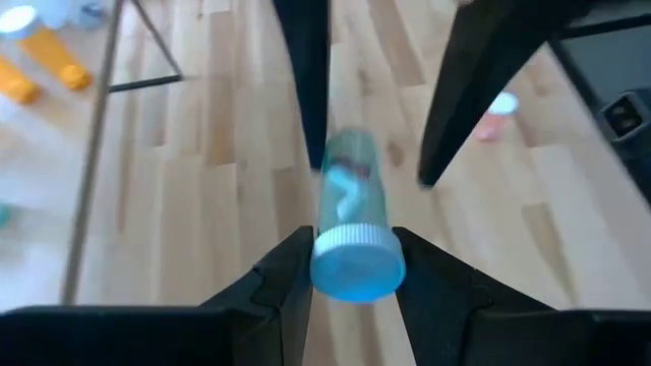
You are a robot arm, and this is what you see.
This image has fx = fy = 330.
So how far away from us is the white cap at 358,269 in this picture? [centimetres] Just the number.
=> 8.7
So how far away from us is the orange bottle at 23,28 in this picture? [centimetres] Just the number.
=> 22.6
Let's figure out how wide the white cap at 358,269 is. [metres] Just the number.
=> 0.024
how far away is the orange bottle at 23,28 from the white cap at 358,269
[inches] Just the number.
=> 11.4
